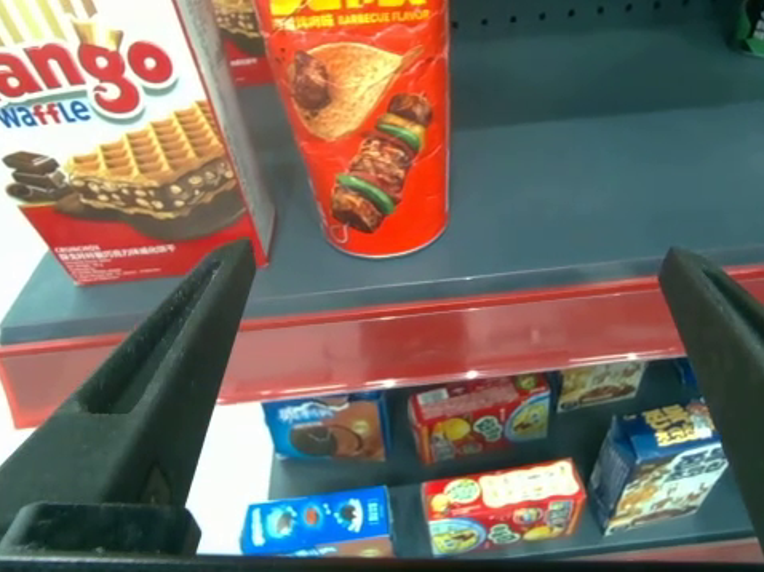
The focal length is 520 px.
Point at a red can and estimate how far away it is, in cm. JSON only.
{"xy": [368, 125], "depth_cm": 20.9}
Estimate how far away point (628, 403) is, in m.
0.62
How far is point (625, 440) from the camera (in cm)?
45.5
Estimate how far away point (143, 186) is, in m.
0.21
